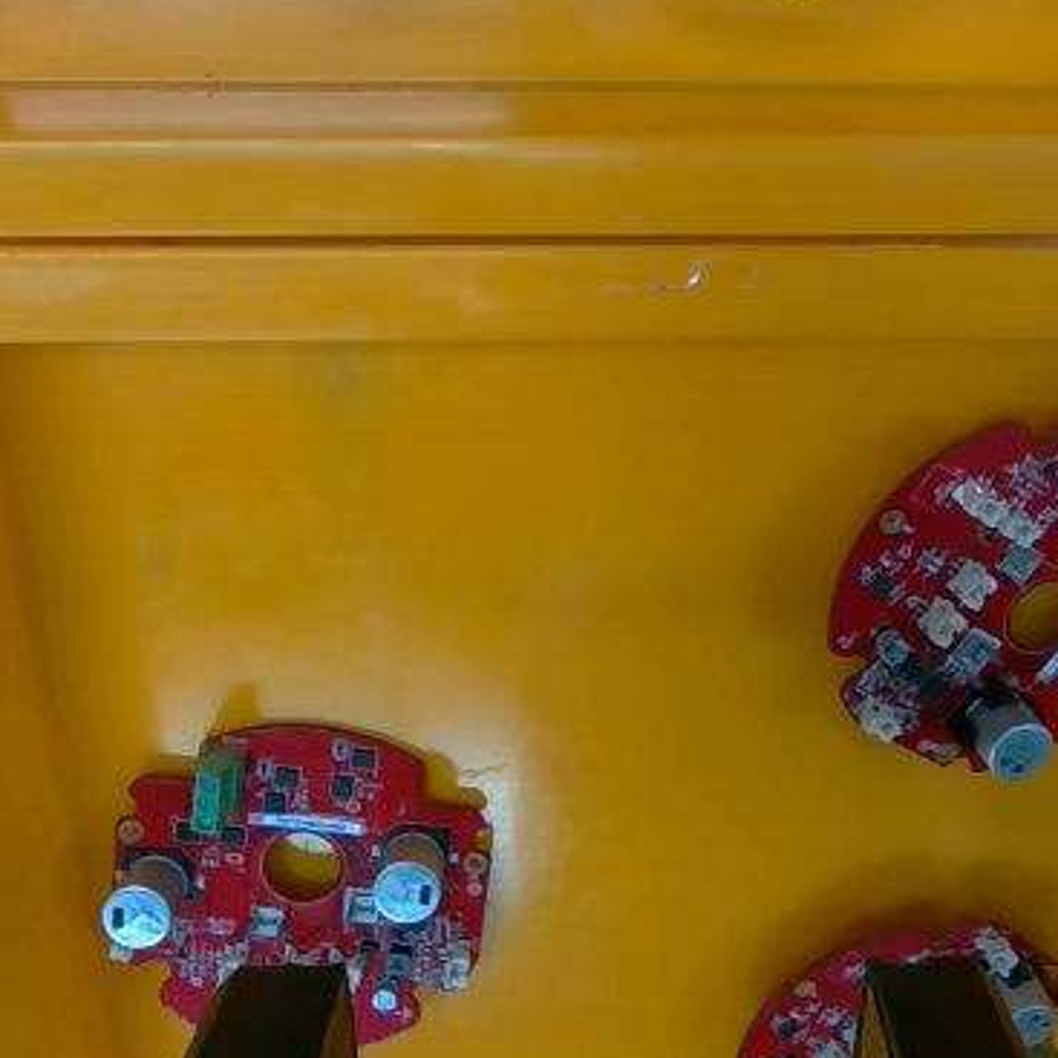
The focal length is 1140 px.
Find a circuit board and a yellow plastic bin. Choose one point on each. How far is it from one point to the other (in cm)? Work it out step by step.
Circuit board: at (237, 889), depth ≈ 27.9 cm
Yellow plastic bin: at (557, 370), depth ≈ 24.5 cm
Offset across the image ≈ 15.0 cm
Depth offset = 27.9 - 24.5 = 3.4 cm
Distance = √(offset across the image² + depth offset²) = √(15.0² + 3.4²) = 15.4 cm
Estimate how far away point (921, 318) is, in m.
0.180
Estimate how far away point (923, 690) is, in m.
0.265
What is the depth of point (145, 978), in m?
0.297
